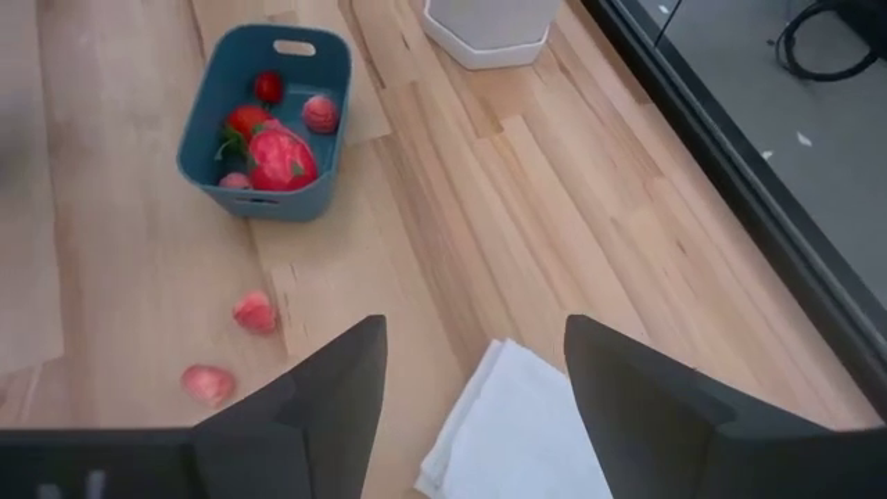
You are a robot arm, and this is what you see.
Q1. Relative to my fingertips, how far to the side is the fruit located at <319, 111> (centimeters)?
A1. 11.2 left

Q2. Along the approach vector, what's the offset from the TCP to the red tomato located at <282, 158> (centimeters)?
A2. 22.7

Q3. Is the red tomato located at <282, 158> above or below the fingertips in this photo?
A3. Above.

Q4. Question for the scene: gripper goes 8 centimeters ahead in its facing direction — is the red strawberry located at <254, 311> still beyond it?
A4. Yep.

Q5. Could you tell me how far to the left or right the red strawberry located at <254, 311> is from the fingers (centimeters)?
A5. 13.7 left

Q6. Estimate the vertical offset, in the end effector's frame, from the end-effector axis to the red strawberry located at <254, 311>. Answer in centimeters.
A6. 8.8 down

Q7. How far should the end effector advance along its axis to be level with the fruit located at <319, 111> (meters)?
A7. 0.296

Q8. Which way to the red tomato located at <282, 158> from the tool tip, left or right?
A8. left

